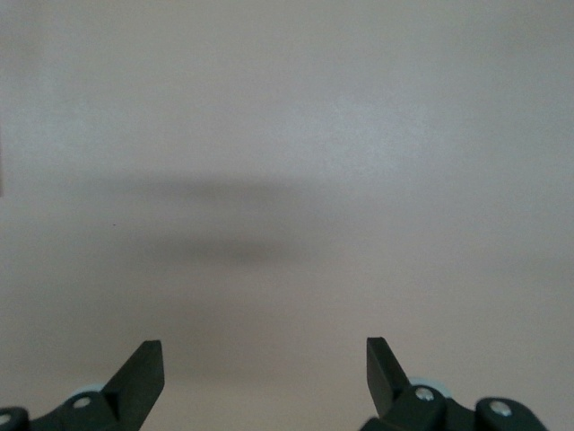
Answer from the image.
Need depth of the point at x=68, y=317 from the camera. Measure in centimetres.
55.4 cm

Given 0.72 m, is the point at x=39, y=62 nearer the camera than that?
Yes

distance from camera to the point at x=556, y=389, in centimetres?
55.0 cm

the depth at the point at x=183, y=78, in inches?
19.4 in

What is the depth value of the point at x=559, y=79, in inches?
18.8 in

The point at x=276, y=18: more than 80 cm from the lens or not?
No

